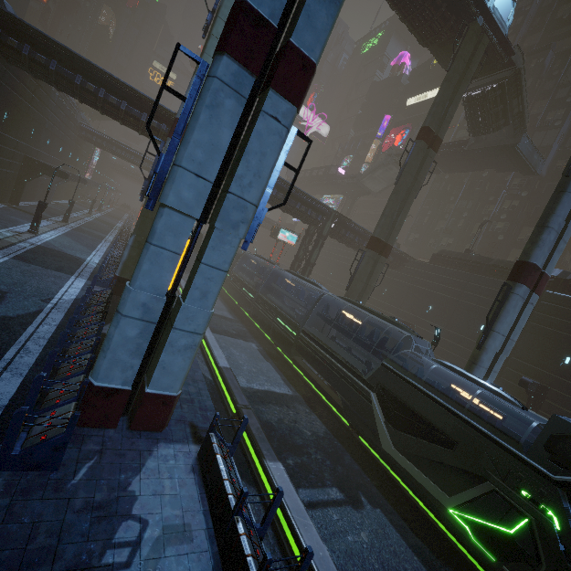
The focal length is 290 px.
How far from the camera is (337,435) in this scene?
46.6 ft

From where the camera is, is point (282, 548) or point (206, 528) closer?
point (206, 528)

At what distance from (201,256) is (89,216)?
4698 centimetres

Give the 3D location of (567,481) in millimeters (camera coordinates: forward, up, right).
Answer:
(7540, -5046, 7253)

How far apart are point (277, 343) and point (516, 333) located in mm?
14011

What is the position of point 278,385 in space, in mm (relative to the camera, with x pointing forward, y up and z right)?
(16783, -5777, -430)

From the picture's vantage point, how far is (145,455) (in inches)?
275

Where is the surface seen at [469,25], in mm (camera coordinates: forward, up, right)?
(21756, 19157, 13492)

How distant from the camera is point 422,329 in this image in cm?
3139

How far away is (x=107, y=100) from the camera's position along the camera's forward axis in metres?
19.7

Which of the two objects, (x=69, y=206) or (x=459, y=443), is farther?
(x=69, y=206)

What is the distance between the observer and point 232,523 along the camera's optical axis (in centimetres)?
558

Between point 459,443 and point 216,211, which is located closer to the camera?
point 216,211

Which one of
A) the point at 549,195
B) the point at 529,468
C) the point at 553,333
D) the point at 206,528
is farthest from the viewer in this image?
the point at 549,195

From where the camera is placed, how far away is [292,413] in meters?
14.4

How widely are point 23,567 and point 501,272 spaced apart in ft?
110

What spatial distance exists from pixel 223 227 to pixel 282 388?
12.1 m

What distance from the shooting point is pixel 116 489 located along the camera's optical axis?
19.4ft

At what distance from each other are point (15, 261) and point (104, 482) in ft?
48.3

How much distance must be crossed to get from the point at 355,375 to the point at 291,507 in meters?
7.33

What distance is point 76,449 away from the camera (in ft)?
20.9

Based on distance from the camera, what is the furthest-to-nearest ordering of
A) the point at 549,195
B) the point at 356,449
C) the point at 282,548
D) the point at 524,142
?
the point at 549,195 → the point at 524,142 → the point at 356,449 → the point at 282,548

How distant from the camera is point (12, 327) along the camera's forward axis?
9594 millimetres
